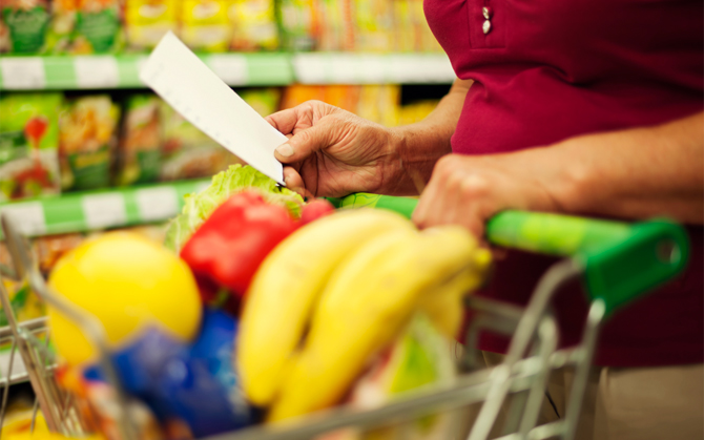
Prompt: How much more depth does the shopping list paper at pixel (x=211, y=105) have than the banana at pixel (x=367, y=312), in centimetres? Number only.
Response: 29.8

Prompt: How much more depth does the packaged product on shelf at pixel (x=87, y=142) have than the red bell pepper at pixel (x=236, y=242), in centimetres? Number only.
Response: 103.9

Prompt: How much more depth does the leafy green vegetable at pixel (x=221, y=194) have than the bunch of bananas at pixel (x=346, y=304), in centimetres? Number only.
Response: 27.5

